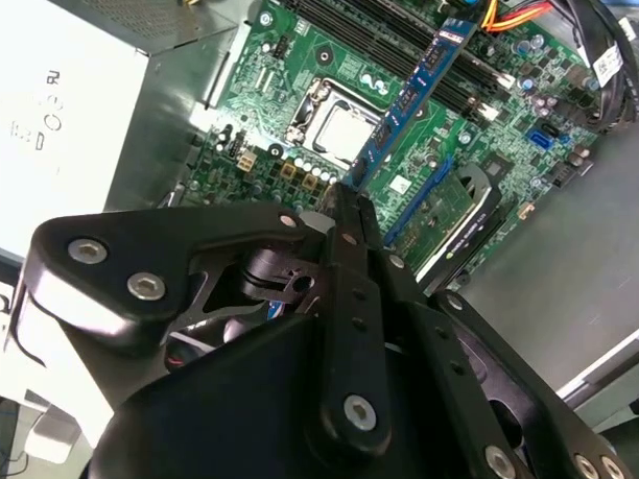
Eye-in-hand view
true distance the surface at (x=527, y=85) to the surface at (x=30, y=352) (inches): 11.6
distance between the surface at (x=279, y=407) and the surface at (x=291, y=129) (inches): 10.0
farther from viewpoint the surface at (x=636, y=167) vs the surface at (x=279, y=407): surface at (x=636, y=167)
